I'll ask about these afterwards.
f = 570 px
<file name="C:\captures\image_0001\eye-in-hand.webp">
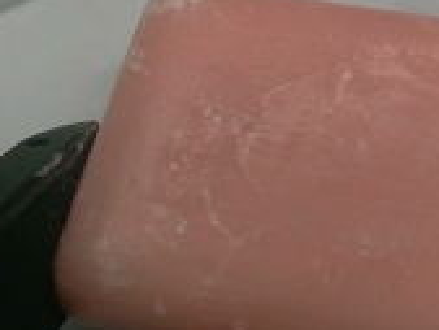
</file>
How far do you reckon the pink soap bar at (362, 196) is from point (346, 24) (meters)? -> Around 0.024m.
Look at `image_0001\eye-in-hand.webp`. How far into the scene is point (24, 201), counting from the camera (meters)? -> 0.071m, roughly.
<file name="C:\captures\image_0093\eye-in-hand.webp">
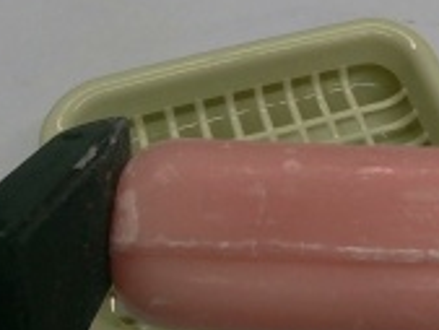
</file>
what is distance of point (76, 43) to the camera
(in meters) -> I'd say 0.224m.
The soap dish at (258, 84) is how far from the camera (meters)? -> Approximately 0.183m.
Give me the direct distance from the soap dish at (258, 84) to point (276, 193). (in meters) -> About 0.108m, straight-line.
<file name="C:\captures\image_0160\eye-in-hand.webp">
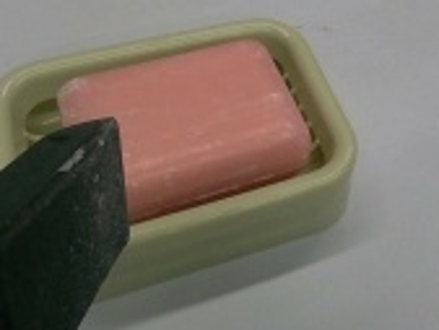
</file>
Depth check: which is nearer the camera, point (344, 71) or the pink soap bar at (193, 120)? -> Looks like the pink soap bar at (193, 120).
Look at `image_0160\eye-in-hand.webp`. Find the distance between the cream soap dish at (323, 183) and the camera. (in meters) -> 0.191m.
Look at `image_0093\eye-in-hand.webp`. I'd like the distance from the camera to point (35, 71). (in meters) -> I'd say 0.220m.
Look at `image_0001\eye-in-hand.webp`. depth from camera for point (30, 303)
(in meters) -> 0.073m or so.
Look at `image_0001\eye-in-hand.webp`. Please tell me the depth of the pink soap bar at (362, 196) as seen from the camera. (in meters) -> It's about 0.067m away.
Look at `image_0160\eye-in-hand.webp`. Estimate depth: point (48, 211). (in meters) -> Approximately 0.075m.
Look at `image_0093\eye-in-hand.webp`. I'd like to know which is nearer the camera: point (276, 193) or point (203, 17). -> It looks like point (276, 193) is nearer.
